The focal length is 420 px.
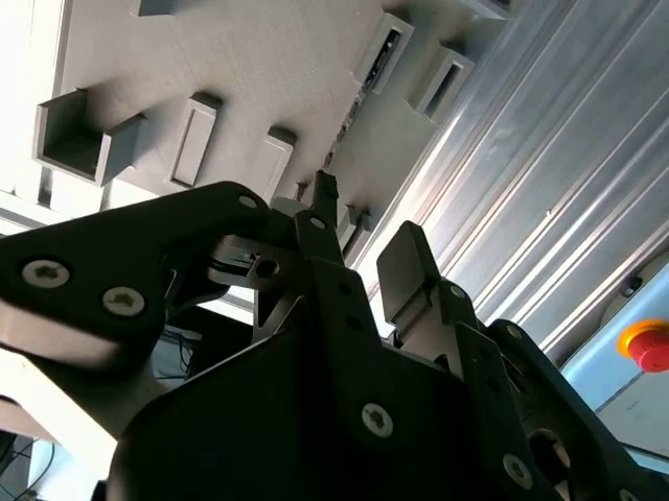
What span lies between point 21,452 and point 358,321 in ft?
7.30

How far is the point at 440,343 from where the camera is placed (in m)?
0.10

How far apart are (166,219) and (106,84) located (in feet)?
0.64

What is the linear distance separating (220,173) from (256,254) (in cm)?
17.0

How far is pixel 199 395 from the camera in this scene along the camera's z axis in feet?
0.21

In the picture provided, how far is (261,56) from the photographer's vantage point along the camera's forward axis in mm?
227

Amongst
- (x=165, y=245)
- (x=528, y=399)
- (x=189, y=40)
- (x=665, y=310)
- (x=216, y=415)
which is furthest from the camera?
(x=665, y=310)

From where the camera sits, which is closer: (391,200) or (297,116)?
(297,116)

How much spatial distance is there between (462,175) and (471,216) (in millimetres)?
32

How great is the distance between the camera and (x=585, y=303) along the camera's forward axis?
0.32 metres

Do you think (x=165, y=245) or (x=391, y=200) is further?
(x=391, y=200)

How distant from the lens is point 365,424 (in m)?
0.06

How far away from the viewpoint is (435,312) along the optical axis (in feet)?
0.38

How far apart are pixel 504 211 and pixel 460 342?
209 millimetres

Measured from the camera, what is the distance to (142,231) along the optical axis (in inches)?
3.33

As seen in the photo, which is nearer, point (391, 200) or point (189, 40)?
point (189, 40)

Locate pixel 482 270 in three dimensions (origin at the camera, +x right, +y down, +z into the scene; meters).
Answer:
(0.111, 0.017, 0.308)

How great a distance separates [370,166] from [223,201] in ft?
0.55

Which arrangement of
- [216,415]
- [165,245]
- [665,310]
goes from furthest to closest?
[665,310] > [165,245] > [216,415]

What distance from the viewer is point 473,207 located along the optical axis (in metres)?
0.28

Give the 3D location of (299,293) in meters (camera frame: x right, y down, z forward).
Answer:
(-0.008, 0.011, 0.094)

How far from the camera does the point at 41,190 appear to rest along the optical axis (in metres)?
0.28

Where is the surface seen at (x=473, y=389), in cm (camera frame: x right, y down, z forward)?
(2.8, 2.9, 8.3)
